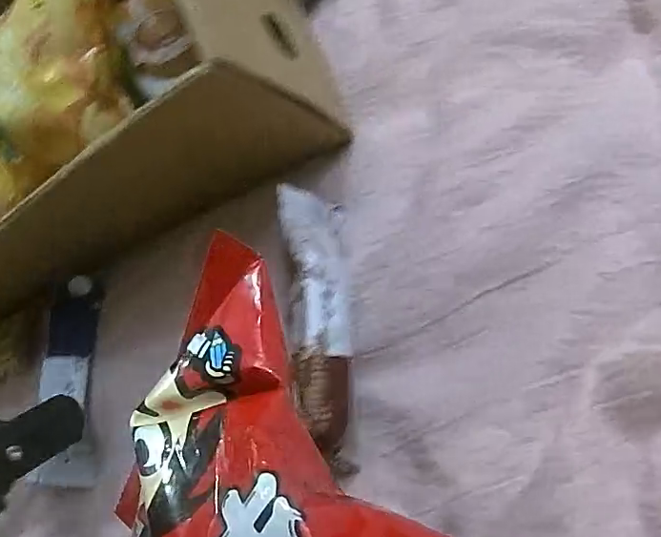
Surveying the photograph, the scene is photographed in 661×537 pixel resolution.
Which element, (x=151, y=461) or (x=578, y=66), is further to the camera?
(x=578, y=66)

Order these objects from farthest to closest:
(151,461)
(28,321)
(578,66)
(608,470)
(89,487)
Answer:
(28,321) > (89,487) > (578,66) > (608,470) > (151,461)

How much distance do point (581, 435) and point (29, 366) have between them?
0.779 feet

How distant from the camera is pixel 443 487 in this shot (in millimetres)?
148

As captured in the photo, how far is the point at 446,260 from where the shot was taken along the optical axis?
0.575ft

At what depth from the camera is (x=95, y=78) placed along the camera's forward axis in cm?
17.2

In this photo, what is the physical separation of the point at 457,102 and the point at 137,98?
0.11 metres

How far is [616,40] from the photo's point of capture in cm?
17.6

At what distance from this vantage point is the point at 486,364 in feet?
0.51

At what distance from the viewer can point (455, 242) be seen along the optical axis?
0.577ft

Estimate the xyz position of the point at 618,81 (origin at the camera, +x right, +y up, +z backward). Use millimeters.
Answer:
(94, 65, -171)

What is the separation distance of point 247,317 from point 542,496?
8.6cm

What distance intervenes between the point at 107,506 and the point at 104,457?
0.02 meters

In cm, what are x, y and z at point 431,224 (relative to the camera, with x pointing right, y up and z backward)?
(3.1, 1.4, -18.2)

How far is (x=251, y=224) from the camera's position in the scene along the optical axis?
217 millimetres

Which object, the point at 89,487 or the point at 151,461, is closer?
the point at 151,461

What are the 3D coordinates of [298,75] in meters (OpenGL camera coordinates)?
(-0.009, 0.061, -0.179)

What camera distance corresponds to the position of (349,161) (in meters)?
0.21

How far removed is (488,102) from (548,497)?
12.5cm

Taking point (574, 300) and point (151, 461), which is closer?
point (151, 461)

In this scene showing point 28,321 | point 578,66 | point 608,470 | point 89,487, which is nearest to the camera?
point 608,470

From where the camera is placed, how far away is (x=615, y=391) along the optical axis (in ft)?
0.45

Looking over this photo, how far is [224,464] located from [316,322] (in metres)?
0.08
